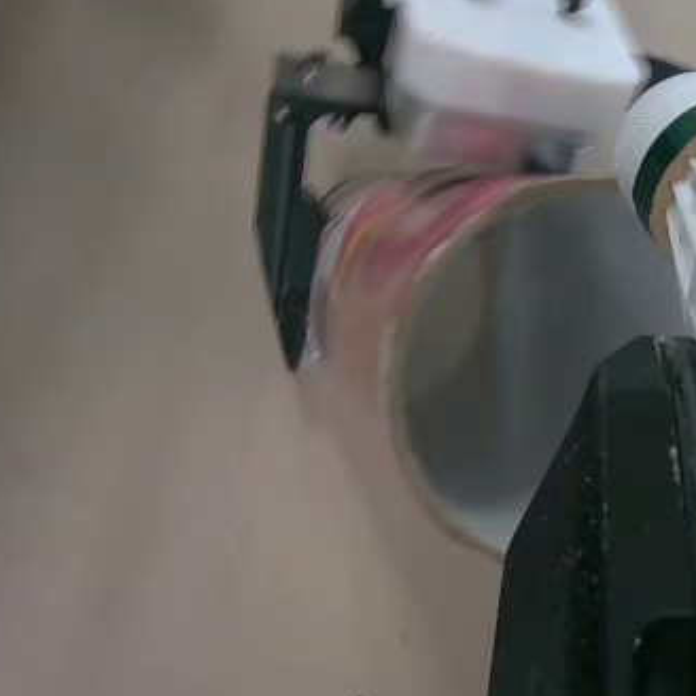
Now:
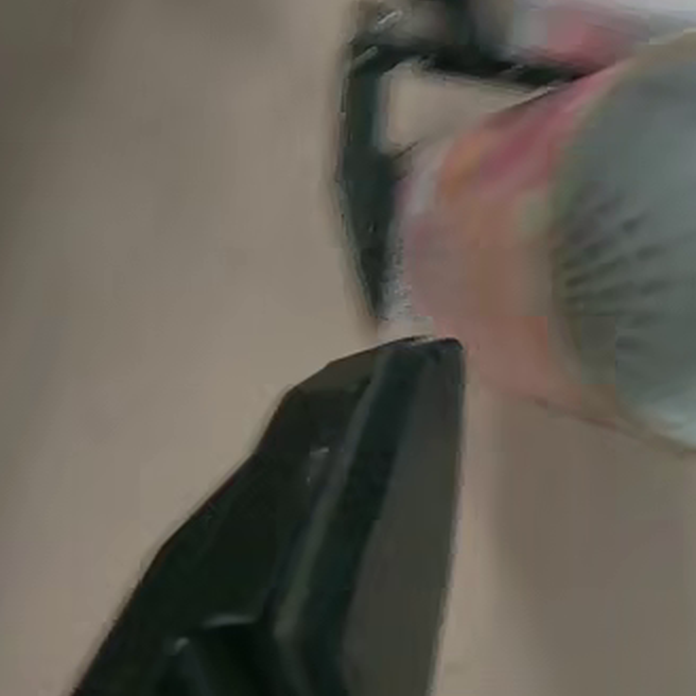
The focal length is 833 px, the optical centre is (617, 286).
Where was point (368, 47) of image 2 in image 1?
[282, 106]
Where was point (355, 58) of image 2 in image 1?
[272, 112]
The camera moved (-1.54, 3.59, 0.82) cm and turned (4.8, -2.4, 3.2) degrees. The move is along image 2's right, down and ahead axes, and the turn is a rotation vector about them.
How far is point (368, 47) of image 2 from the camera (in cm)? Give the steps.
Match in image 1: (282, 106)
Lens distortion: small
Without the rotation = (282, 106) rotated by (-4.8, 2.4, -3.2) degrees = (319, 197)
Shift in y = 197 − 47 = 150 px
Pixels from centre = 197 − 286 = -89 px
Depth = (focal length × move down − pixels from centre × move ahead) ÷ shift = (833 × 3.59 − (-89) × 0.82) ÷ 150 = (2990.47 − (-72.98)) ÷ 150 = 3063.45 ÷ 150 = 20.4 cm
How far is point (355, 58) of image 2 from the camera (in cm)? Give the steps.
Match in image 1: (272, 112)
Lens distortion: small
Without the rotation = (272, 112) rotated by (-4.8, 2.4, -3.2) degrees = (309, 204)
Shift in y = 204 − 58 = 146 px
Pixels from centre = 204 − 286 = -82 px
Depth = (focal length × move down − pixels from centre × move ahead) ÷ shift = (833 × 3.59 − (-82) × 0.82) ÷ 146 = (2990.47 − (-67.24)) ÷ 146 = 3057.71 ÷ 146 = 20.9 cm
